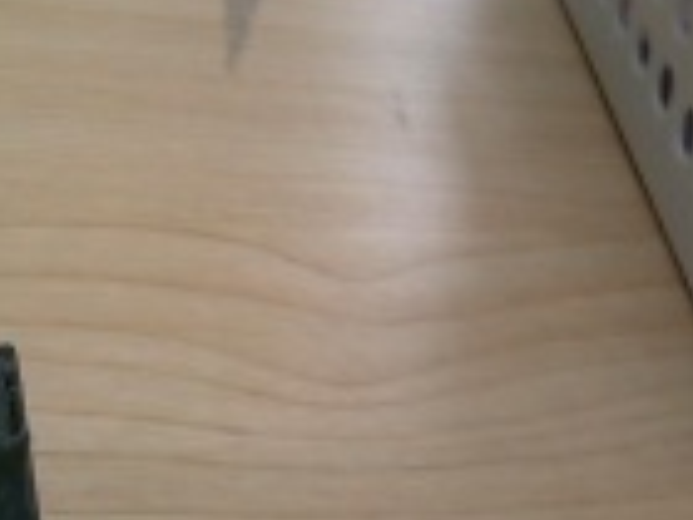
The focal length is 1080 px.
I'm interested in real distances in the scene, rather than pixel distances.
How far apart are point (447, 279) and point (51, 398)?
6.8cm

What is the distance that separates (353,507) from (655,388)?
0.183 ft

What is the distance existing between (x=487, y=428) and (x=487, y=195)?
0.06m

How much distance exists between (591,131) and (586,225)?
0.03 metres

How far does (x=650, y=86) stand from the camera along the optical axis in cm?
20.7

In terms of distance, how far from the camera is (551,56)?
251 millimetres

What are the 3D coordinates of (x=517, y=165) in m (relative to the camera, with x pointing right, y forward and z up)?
(0.035, 0.215, 0.018)

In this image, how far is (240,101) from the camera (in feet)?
0.73

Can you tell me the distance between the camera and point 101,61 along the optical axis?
229 millimetres

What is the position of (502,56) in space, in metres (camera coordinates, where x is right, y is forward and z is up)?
(0.036, 0.249, 0.046)

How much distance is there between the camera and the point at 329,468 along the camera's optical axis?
15.2 centimetres

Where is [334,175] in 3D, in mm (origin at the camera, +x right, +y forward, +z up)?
(-2, 207, 16)

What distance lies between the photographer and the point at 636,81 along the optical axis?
0.22 metres

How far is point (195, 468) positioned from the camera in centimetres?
15.0

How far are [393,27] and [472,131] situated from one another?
43 mm

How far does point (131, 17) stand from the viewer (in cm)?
24.5

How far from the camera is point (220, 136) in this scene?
0.700 ft
